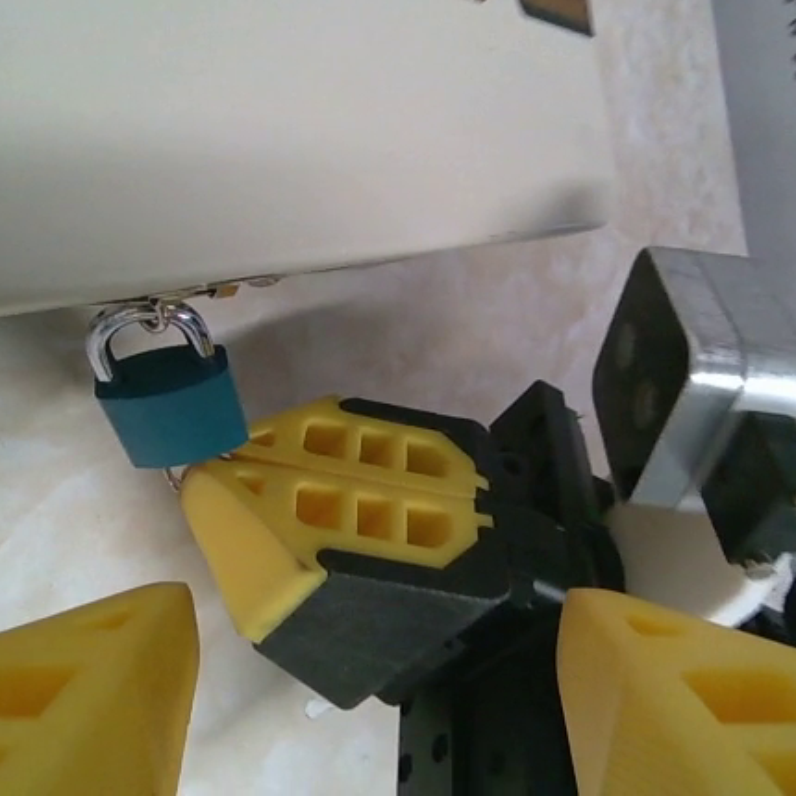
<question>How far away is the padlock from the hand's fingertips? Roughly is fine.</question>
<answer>64 mm.</answer>
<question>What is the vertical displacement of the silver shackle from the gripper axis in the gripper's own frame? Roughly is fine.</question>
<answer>19 mm up.</answer>
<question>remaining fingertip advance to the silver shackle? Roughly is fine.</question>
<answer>57 mm.</answer>
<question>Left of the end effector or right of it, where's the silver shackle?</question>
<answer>Left.</answer>
